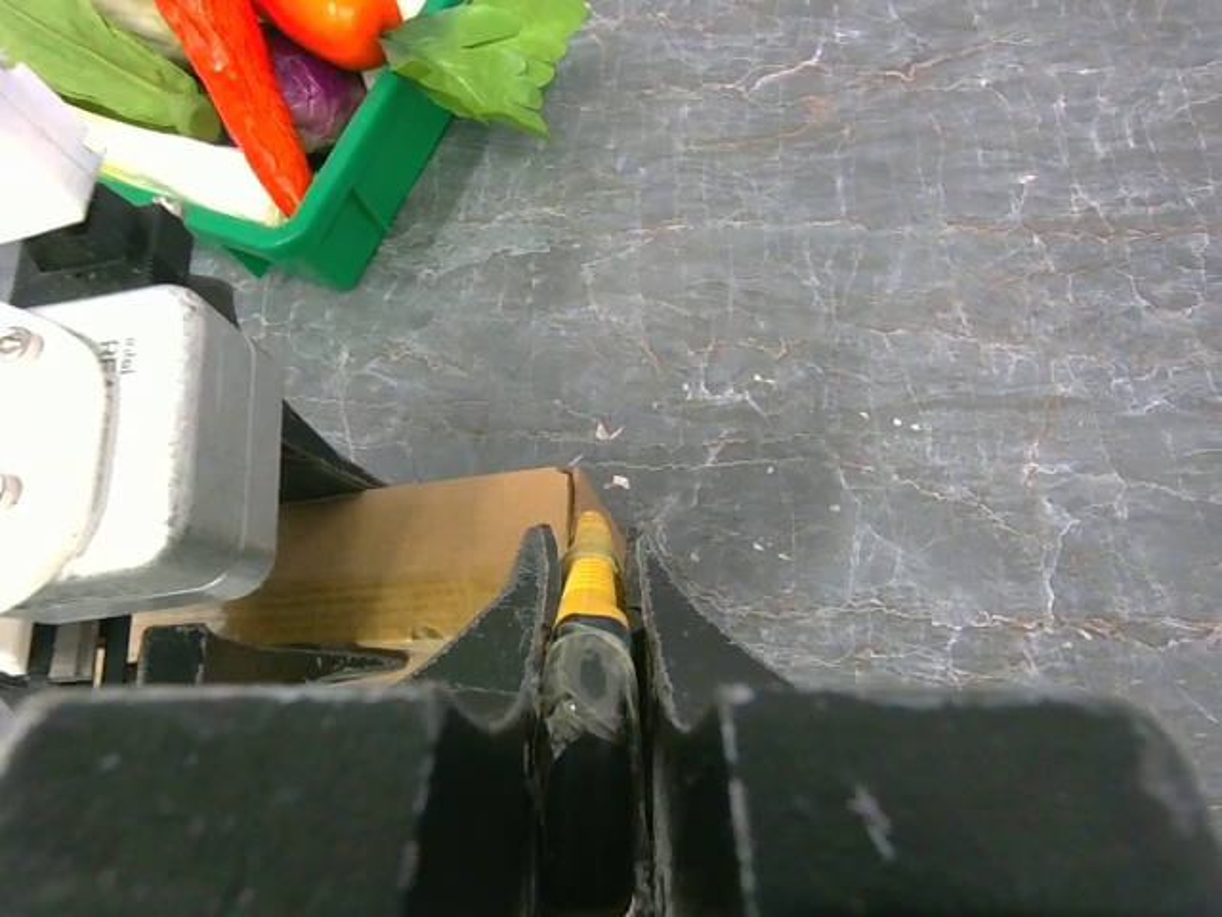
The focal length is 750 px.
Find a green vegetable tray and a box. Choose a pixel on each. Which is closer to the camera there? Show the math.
Green vegetable tray: at (329, 243), depth ≈ 35.6 cm
Box: at (392, 568), depth ≈ 22.9 cm
Compare the depths: 22.9 < 35.6
Closer to the camera: box
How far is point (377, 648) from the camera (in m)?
0.22
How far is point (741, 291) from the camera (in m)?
0.34
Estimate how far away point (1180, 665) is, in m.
0.26
